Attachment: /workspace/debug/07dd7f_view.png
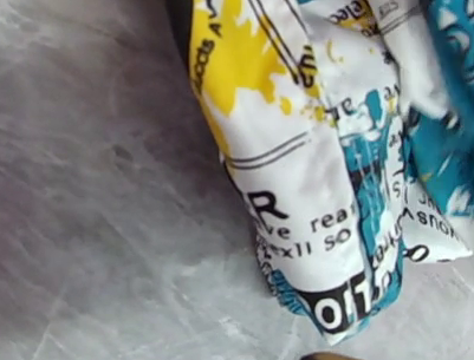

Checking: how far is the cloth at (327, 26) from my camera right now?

The camera sees the cloth at (327, 26) at a depth of 5.2 inches.

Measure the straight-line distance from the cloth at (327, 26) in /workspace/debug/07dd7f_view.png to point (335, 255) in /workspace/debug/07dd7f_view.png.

As the crow flies, the cloth at (327, 26) in /workspace/debug/07dd7f_view.png to point (335, 255) in /workspace/debug/07dd7f_view.png is 2.4 inches.

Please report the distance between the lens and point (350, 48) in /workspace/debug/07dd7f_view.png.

Point (350, 48) in /workspace/debug/07dd7f_view.png sits 5.1 inches from the camera.

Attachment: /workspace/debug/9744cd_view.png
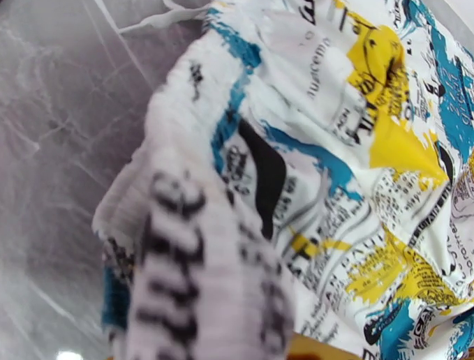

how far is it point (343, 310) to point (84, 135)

The distance separating point (343, 310) and point (84, 135) is roughly 6.5 inches.

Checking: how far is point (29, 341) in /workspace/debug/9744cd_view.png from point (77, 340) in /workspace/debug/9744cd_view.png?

The straight-line distance between point (29, 341) in /workspace/debug/9744cd_view.png and point (77, 340) in /workspace/debug/9744cd_view.png is 1.2 inches.

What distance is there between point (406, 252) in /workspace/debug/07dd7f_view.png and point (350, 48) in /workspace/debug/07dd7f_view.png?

A string stretched from point (406, 252) in /workspace/debug/07dd7f_view.png to point (350, 48) in /workspace/debug/07dd7f_view.png would measure 3.0 inches.

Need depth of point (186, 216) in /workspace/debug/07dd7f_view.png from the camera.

Judging by eye, point (186, 216) in /workspace/debug/07dd7f_view.png is 6.6 inches from the camera.

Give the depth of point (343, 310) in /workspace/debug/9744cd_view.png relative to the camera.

Along the camera's viewing axis, point (343, 310) in /workspace/debug/9744cd_view.png is 5.7 inches out.

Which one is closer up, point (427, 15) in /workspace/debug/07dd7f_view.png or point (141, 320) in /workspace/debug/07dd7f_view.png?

Of point (427, 15) in /workspace/debug/07dd7f_view.png and point (141, 320) in /workspace/debug/07dd7f_view.png, nearest the camera position is point (427, 15) in /workspace/debug/07dd7f_view.png.

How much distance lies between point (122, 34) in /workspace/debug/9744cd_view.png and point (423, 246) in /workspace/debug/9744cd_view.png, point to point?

A straight line from point (122, 34) in /workspace/debug/9744cd_view.png to point (423, 246) in /workspace/debug/9744cd_view.png would be 8.5 inches long.

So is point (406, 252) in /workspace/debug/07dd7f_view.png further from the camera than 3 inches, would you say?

Yes

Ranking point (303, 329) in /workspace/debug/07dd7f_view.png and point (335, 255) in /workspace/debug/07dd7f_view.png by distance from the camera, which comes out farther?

Depth comparison of point (303, 329) in /workspace/debug/07dd7f_view.png and point (335, 255) in /workspace/debug/07dd7f_view.png: the farther is point (303, 329) in /workspace/debug/07dd7f_view.png.

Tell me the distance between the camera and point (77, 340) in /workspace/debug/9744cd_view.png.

Point (77, 340) in /workspace/debug/9744cd_view.png is at a depth of 4.5 inches.

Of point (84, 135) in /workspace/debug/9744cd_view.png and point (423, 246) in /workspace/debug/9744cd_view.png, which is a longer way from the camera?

When point (84, 135) in /workspace/debug/9744cd_view.png and point (423, 246) in /workspace/debug/9744cd_view.png are compared by camera distance, the farther is point (423, 246) in /workspace/debug/9744cd_view.png.

